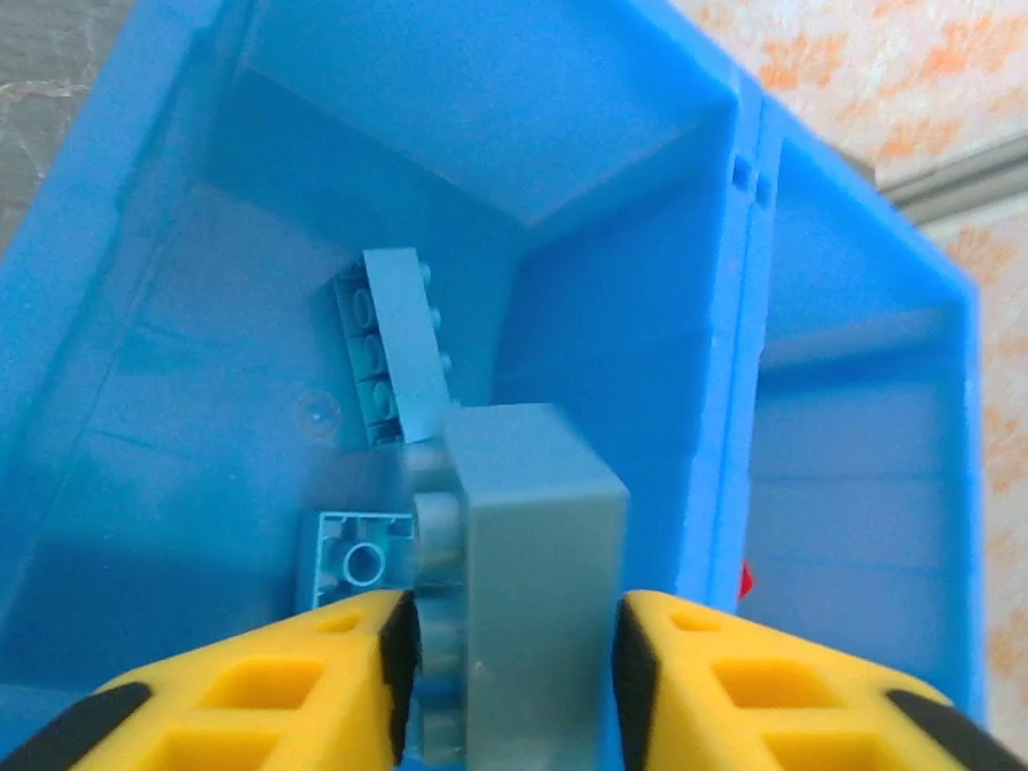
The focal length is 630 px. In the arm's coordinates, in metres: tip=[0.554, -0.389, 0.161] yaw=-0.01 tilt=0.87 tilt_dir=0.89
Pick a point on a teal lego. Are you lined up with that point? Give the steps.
Teal lego: pixel (540, 530)
Going straight down, the gripper lands at: (514, 620)
Offset right in the image ≈ -0.009 m (measured in the arm's xy plane; from this camera angle, the point appears right of the landing spot)
Offset up in the image ≈ 0.013 m
Image right, in the arm's axes = (cos(yaw), sin(yaw)) = (cos(-0.01), sin(-0.01)) = (1.000, -0.010)
Image up, in the arm's axes = (-sin(yaw), cos(yaw)) = (0.010, 1.000)
Move = offset right × image right + offset up × image up = -0.009 × (1.000, -0.010) + 0.013 × (0.010, 1.000) = (-0.009, 0.013) m
Target = tip + move = (0.554, -0.389) + (-0.009, 0.013) = (0.545, -0.376) m
Length of the move = √((-0.009)² + 0.013²) = 0.016 m
Lined up (within 0.02 m)? 0.016 < 0.02, so yes
